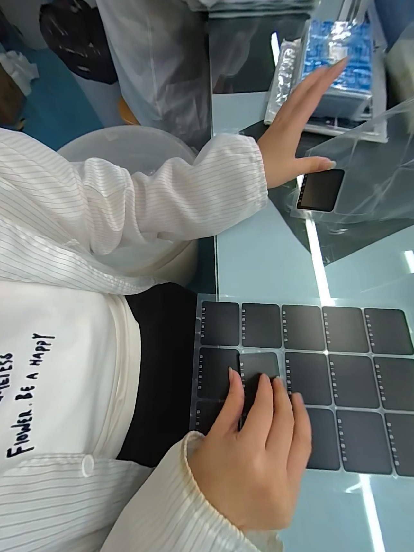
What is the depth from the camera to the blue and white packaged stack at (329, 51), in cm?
36.2
